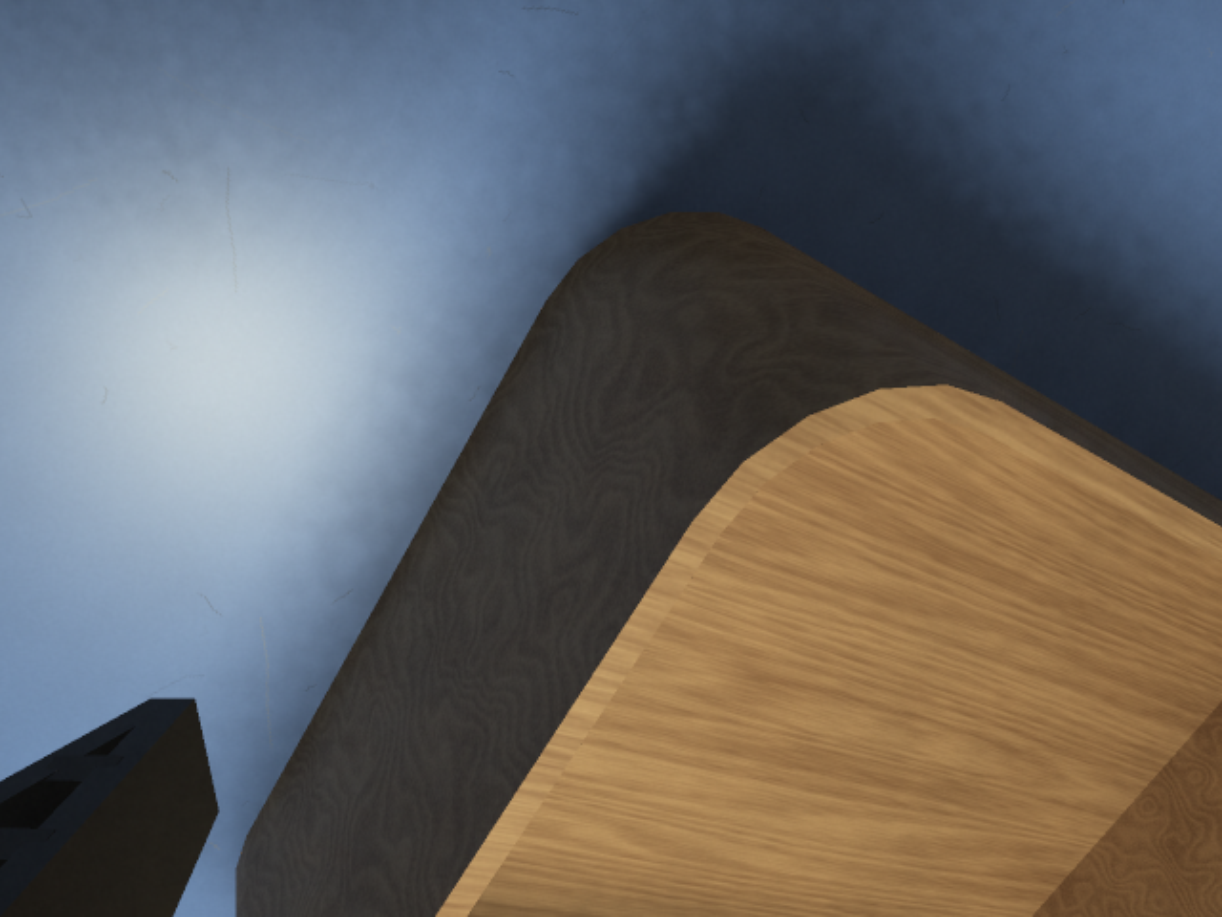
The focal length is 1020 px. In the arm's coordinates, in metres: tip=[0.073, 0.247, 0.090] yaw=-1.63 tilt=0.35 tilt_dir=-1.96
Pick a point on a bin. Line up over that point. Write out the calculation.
Bin: at (825, 640)
Going straight down, the gripper lands at: (516, 312)
Error right in the image ≈ 0.071 m
Error up in the image ≈ -0.094 m
Image right, in the arm's axes = (cos(yaw), sin(yaw)) = (cos(-1.63), sin(-1.63)) = (-0.059, -0.998)
Image up, in the arm's axes = (-sin(yaw), cos(yaw)) = (0.998, -0.059)
Move = error right × image right + error up × image up = 0.071 × (-0.059, -0.998) + (-0.094) × (0.998, -0.059) = (-0.098, -0.065) m
Target = tip + move = (0.073, 0.247) + (-0.098, -0.065) = (-0.025, 0.182) m
Length of the move = √((-0.098)² + (-0.065)²) = 0.118 m
Already lined up (within 0.02 m)? 0.118 ≥ 0.02, so no
